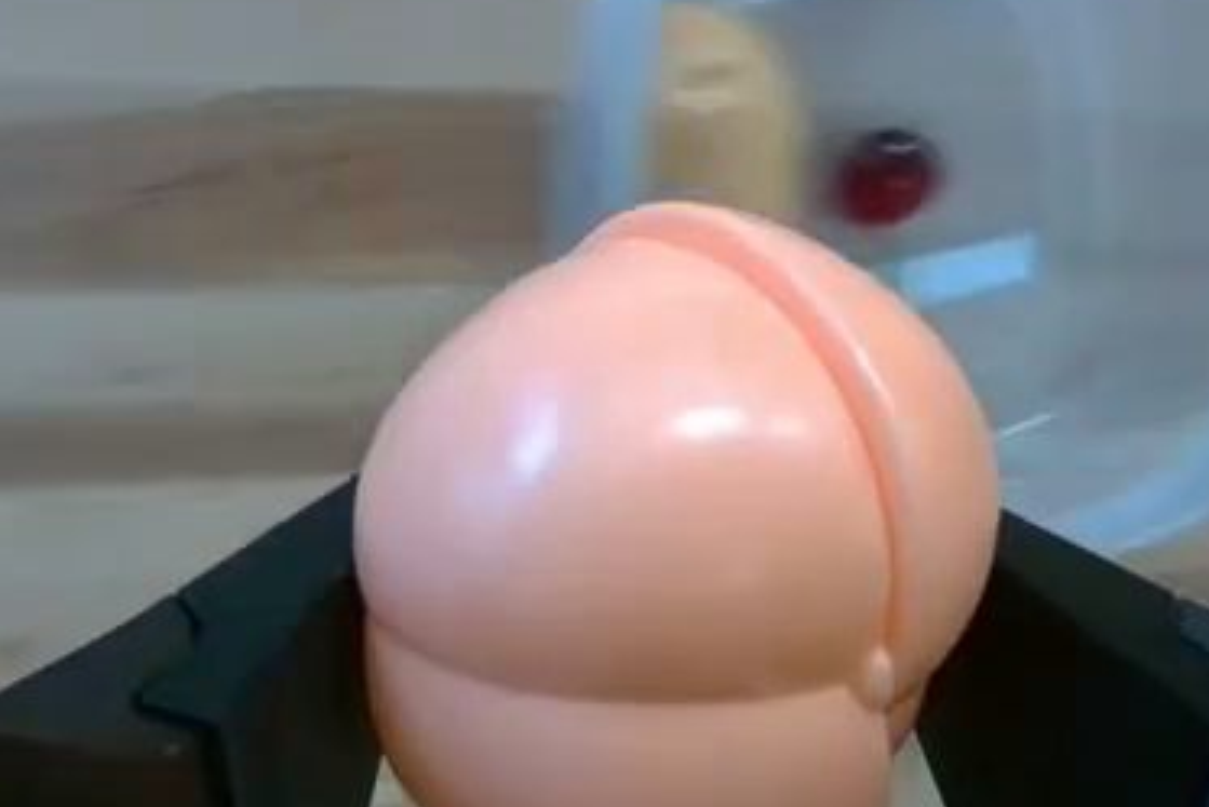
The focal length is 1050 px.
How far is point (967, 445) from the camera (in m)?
0.084
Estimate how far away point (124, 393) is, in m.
0.229
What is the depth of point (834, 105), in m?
0.254
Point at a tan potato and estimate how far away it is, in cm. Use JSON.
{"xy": [727, 121], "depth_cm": 20.4}
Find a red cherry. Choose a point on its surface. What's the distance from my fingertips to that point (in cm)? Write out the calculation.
Where the fingertips would meet: at (663, 521), depth ≈ 11.0 cm
Red cherry: at (886, 183), depth ≈ 24.5 cm
Forward = object depth - fingertip depth = 24.5 - 11.0 = 13.5 cm
Right of the fingertips ≈ 6.5 cm
Down from the fingertips ≈ -5.5 cm
Total distance = √(forward² + right² + down²) = √(13.5² + 6.5² + (-5.5)²) = 16.0 cm
